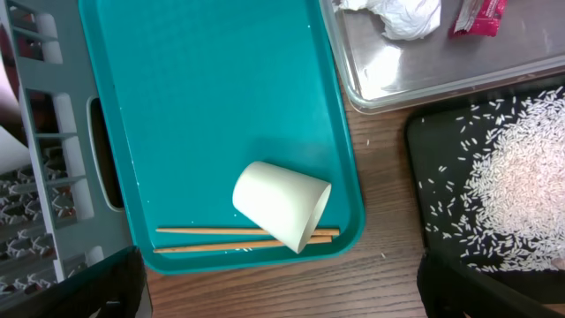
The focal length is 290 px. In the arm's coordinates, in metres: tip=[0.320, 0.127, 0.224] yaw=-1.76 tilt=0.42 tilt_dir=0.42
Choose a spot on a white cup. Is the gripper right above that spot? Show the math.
White cup: pixel (281, 197)
Where the gripper would land: (332, 171)
Error right in the picture ~ -0.041 m
Error up in the picture ~ -0.018 m
Picture right, in the arm's axes = (cos(yaw), sin(yaw)) = (cos(-1.76), sin(-1.76)) = (-0.188, -0.982)
Picture up, in the arm's axes = (-sin(yaw), cos(yaw)) = (0.982, -0.188)
Move = error right * picture right + error up * picture up = -0.041 * (-0.188, -0.982) + (-0.018) * (0.982, -0.188) = (-0.010, 0.044) m
Target = tip + move = (0.320, 0.127) + (-0.010, 0.044) = (0.310, 0.171) m
Distance to move = sqrt((-0.010)**2 + 0.044**2) = 0.045 m
Lined up (within 0.02 m)? 0.045 >= 0.02, so no
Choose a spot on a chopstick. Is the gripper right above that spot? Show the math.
Chopstick: pixel (316, 239)
Where the gripper would land: (332, 171)
Error right in the picture ~ -0.015 m
Error up in the picture ~ -0.077 m
Picture right, in the arm's axes = (cos(yaw), sin(yaw)) = (cos(-1.76), sin(-1.76)) = (-0.188, -0.982)
Picture up, in the arm's axes = (-sin(yaw), cos(yaw)) = (0.982, -0.188)
Move = error right * picture right + error up * picture up = -0.015 * (-0.188, -0.982) + (-0.077) * (0.982, -0.188) = (-0.073, 0.029) m
Target = tip + move = (0.320, 0.127) + (-0.073, 0.029) = (0.247, 0.156) m
Distance to move = sqrt((-0.073)**2 + 0.029**2) = 0.079 m
Lined up (within 0.02 m)? 0.079 >= 0.02, so no
